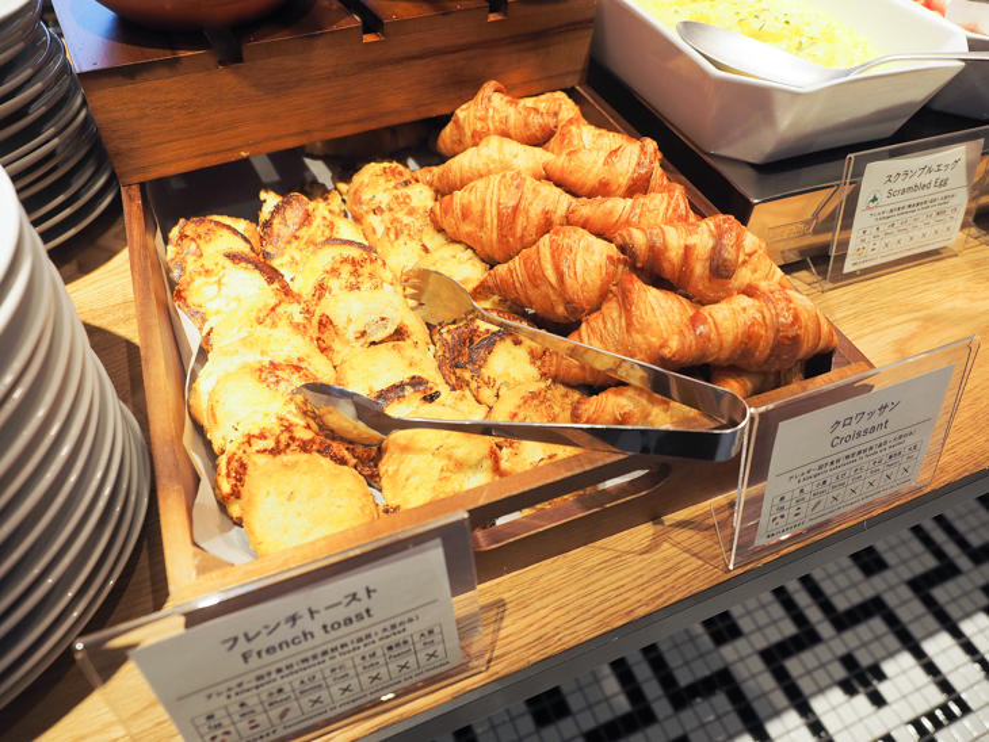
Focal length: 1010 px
- Tell me how wide the metal tongs at 580,435 is.
- Around 0.050 meters across.
- The metal tongs at 580,435 — how long is it?
- It comes to about 0.209 meters.
- Can you tell me whether the acrylic sign holder at 842,451 or the white label card at 850,454 is the bigger object?
- The acrylic sign holder comes out bigger.
- What's the overall length of the croissant at 701,329?
- About 0.127 meters, I think.
